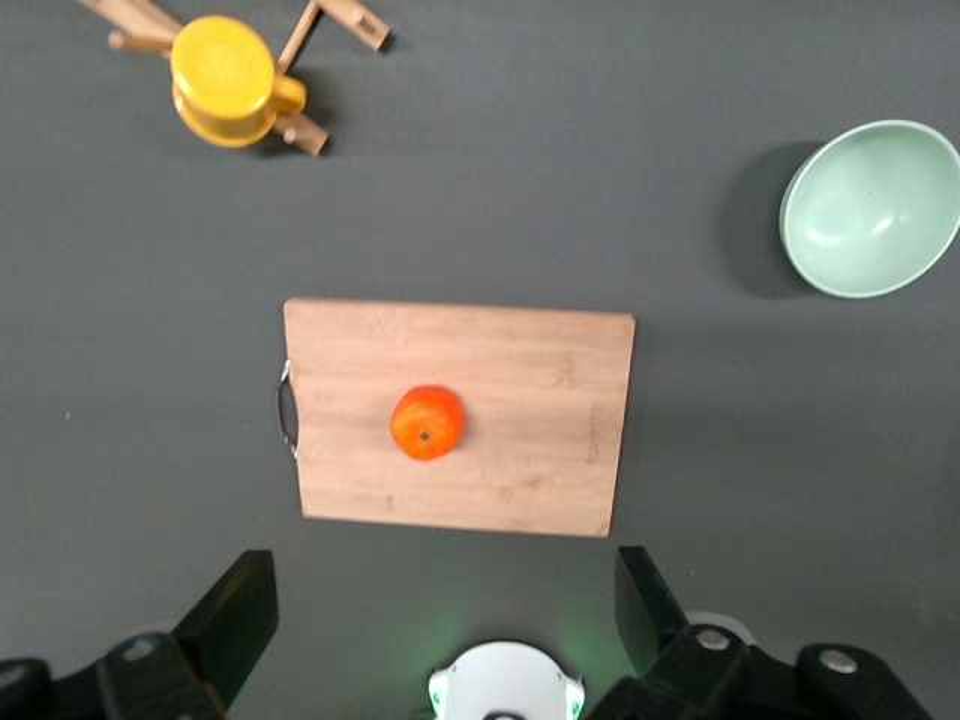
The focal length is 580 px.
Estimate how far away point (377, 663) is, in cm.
70.7
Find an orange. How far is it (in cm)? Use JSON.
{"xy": [428, 419], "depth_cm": 52.5}
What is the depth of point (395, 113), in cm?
50.4
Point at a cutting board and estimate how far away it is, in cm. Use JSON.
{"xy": [537, 375], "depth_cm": 56.1}
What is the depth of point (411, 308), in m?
0.548
